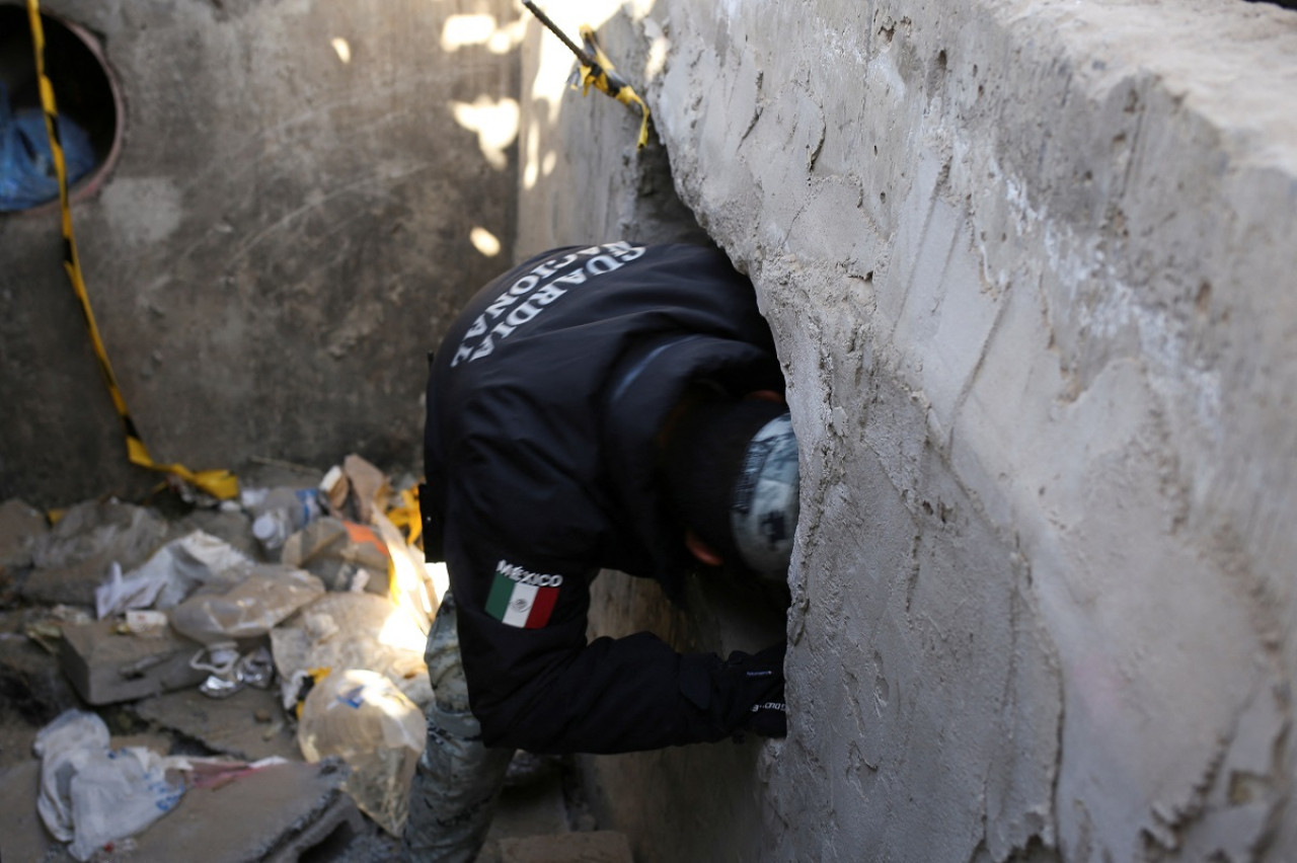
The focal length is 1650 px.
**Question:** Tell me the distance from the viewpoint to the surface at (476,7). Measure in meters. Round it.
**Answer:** roughly 2.94 meters

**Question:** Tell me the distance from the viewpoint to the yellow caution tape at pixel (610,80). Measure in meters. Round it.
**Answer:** roughly 2.03 meters

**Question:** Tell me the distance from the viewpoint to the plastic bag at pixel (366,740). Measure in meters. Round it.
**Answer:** roughly 2.36 meters

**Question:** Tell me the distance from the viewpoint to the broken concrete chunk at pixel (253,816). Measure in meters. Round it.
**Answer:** roughly 2.10 meters

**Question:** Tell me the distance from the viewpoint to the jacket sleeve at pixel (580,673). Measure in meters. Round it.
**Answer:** roughly 1.61 meters

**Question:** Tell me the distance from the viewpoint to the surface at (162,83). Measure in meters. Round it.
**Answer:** roughly 2.80 meters

